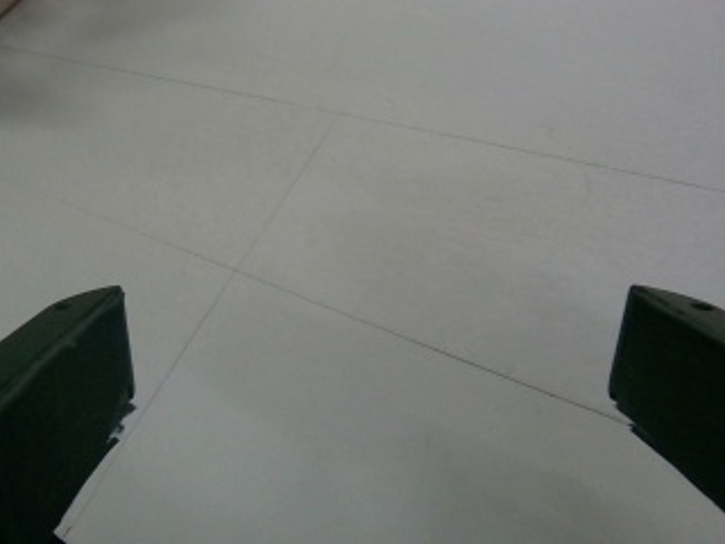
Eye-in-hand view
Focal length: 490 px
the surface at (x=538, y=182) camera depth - 195 mm
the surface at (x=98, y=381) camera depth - 77 mm
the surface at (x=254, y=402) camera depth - 168 mm
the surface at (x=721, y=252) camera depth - 170 mm
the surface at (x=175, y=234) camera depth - 211 mm
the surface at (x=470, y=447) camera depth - 151 mm
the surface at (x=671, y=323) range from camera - 83 mm
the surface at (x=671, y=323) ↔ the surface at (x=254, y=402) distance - 127 mm
